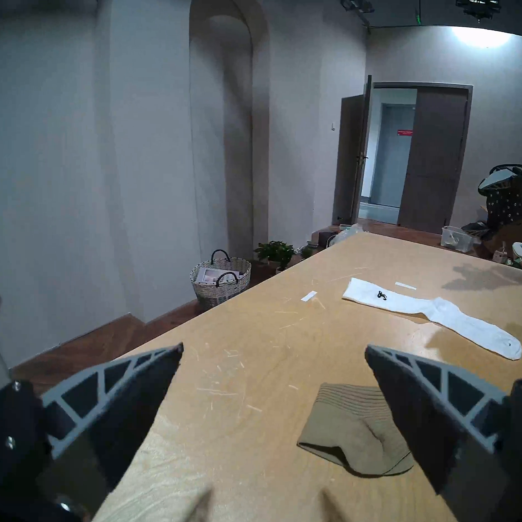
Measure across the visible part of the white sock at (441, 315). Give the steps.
Physical span: about 29.7 cm
Edges: (350, 282), (521, 345)
Span in the image = sqrt((521 - 350)^2 + (345 - 282)^2) = 182 px
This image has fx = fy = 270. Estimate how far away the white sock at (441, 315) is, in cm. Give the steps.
Depth = focal length * physical span / span in the image = 270 * 29.7 / 182 = 44.1 cm
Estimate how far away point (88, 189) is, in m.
1.37
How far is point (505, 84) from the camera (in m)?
2.82
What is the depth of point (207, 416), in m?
0.27
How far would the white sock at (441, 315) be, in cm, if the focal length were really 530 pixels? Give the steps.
Depth = focal length * physical span / span in the image = 530 * 29.7 / 182 = 86.5 cm
